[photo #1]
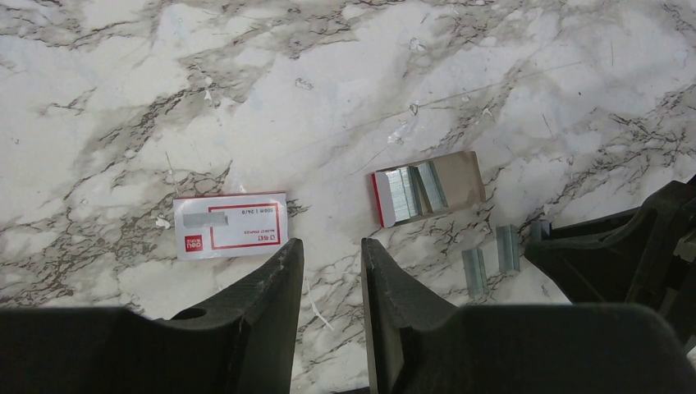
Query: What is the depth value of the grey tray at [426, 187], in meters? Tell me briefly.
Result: The grey tray at [426, 187] has a depth from the camera of 0.248 m.
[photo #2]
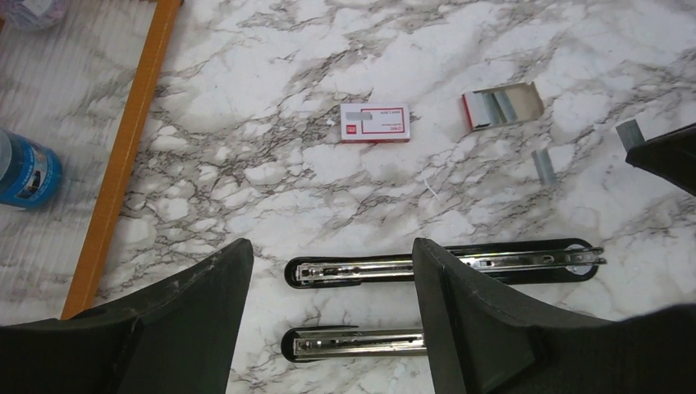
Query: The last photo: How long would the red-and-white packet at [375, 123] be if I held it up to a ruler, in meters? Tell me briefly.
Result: Tip to tip, the red-and-white packet at [375, 123] measures about 0.067 m.
